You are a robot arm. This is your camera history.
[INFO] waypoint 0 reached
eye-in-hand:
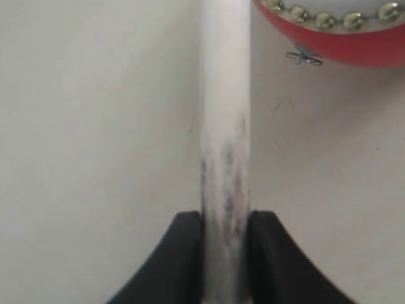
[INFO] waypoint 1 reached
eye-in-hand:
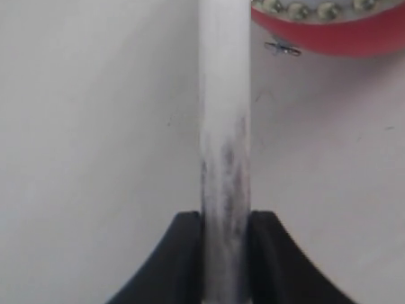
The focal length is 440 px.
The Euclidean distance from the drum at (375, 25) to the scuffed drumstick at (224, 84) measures 0.09 m.
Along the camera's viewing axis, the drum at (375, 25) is 0.16 m out.
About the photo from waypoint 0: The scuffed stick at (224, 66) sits 0.10 m from the camera.
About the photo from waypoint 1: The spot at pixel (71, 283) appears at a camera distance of 0.39 m.
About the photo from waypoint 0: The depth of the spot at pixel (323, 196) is 0.28 m.
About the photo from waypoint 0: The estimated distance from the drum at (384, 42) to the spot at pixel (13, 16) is 0.38 m.
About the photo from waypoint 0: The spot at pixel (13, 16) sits 0.44 m from the camera.
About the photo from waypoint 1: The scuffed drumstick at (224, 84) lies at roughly 0.10 m from the camera.
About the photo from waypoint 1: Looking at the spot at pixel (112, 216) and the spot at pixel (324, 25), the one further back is the spot at pixel (112, 216).
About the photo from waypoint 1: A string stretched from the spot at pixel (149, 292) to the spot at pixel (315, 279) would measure 0.03 m.
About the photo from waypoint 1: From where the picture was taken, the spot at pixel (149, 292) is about 0.08 m away.
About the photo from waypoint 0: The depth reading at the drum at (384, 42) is 0.18 m.
